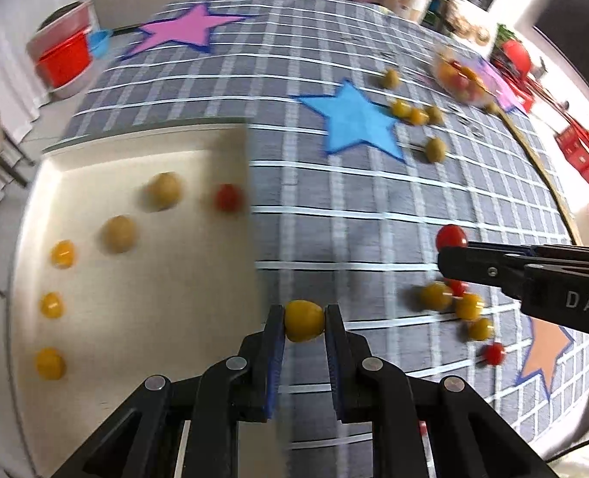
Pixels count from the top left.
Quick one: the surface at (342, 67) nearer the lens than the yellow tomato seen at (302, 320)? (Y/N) N
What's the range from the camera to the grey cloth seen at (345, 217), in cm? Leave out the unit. 20.7
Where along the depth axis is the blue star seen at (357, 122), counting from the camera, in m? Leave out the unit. 0.249
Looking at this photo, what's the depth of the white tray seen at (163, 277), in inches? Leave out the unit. 6.6
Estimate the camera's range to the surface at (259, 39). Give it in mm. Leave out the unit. 295
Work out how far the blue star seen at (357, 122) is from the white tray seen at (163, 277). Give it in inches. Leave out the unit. 8.9
